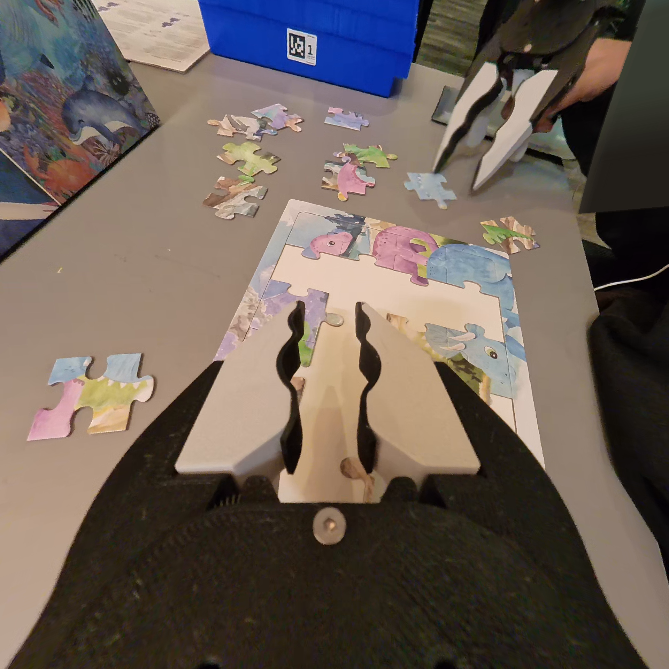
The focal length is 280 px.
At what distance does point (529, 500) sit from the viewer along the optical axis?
0.058 m

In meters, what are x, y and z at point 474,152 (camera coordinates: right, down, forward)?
(0.181, -0.236, 0.364)

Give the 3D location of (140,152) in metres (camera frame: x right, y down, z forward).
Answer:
(-0.188, -0.177, 0.273)

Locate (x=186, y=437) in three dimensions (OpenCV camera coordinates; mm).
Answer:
(-37, 26, 70)

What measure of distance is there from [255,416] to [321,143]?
348mm

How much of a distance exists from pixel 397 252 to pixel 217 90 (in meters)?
0.328

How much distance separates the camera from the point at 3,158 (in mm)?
190

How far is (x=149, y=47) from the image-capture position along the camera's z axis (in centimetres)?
38.4

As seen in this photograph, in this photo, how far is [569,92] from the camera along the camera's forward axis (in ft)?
0.862

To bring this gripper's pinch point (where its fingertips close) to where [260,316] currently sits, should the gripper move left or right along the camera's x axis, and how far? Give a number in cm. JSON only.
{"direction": "left", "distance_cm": 5.3}

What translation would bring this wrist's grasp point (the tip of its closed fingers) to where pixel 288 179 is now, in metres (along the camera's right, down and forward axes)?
(-0.046, -0.142, 0.131)

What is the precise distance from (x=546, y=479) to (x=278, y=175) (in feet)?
1.024

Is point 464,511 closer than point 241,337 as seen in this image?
Yes

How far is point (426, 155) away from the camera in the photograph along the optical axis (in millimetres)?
344

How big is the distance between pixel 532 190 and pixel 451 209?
130 mm

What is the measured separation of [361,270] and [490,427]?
180 mm

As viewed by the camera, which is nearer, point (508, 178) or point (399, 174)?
point (399, 174)

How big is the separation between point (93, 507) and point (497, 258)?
12.27 inches

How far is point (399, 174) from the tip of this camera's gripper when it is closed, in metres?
0.244

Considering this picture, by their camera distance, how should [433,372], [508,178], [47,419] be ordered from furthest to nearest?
[508,178] > [47,419] > [433,372]

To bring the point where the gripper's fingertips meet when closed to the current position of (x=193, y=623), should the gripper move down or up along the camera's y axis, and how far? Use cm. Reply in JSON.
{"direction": "down", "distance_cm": 5.5}

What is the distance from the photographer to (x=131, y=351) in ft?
0.575

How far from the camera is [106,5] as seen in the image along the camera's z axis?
0.437 metres

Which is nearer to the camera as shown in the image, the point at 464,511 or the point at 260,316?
the point at 464,511

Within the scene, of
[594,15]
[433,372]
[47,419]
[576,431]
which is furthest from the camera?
[594,15]

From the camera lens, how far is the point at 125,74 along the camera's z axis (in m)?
0.261

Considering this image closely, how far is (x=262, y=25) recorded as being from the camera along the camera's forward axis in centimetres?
36.7
